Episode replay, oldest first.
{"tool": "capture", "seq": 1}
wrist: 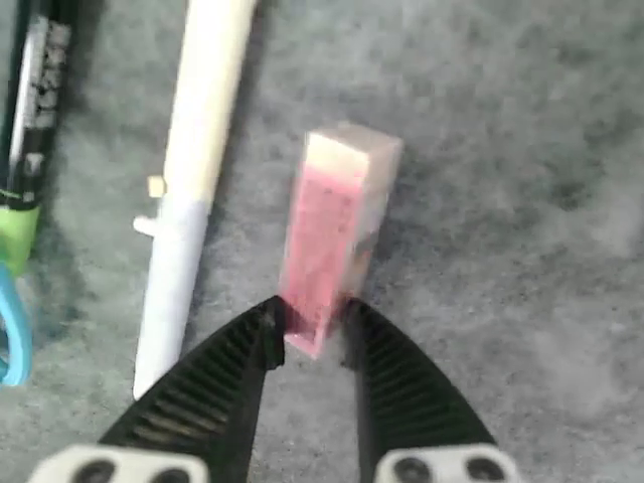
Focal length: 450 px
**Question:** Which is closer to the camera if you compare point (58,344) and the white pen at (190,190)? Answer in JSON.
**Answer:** {"answer": "white pen at (190,190)"}

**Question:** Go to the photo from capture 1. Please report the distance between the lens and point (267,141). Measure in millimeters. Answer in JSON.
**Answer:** {"answer_mm": 110}

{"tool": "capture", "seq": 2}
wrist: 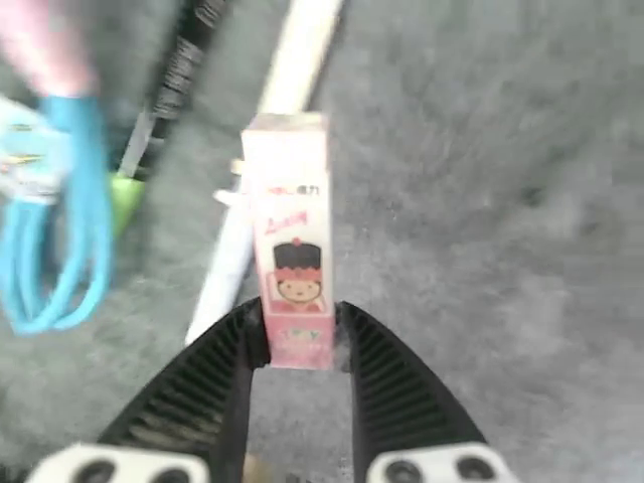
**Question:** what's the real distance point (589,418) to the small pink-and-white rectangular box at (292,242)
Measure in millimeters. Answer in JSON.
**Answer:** {"answer_mm": 173}

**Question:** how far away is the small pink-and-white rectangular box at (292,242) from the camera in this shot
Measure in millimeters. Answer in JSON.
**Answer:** {"answer_mm": 104}

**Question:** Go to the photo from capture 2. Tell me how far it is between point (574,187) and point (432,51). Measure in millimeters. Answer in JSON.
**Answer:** {"answer_mm": 67}

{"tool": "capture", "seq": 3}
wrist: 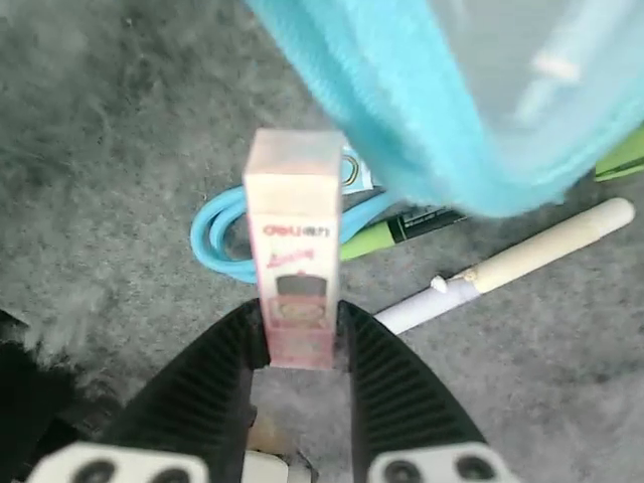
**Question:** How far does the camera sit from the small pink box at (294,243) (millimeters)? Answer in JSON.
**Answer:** {"answer_mm": 101}

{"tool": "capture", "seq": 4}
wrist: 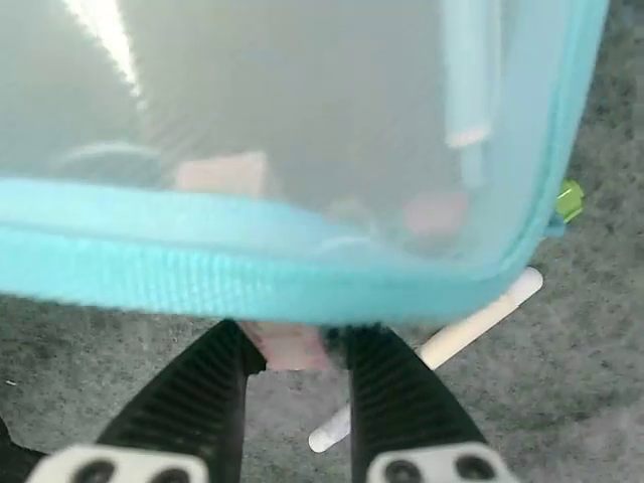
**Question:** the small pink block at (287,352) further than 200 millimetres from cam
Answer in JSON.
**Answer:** {"answer": false}

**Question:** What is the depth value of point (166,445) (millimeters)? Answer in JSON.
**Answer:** {"answer_mm": 79}

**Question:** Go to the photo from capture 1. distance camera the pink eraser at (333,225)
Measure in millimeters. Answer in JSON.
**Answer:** {"answer_mm": 105}

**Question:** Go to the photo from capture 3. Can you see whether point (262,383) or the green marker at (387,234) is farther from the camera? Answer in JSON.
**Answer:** {"answer": "point (262,383)"}

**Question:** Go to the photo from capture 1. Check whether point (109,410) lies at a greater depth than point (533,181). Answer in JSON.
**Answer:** {"answer": true}

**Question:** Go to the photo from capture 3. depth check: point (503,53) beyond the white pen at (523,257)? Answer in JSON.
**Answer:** {"answer": false}

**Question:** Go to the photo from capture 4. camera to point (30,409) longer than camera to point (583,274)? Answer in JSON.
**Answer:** {"answer": true}

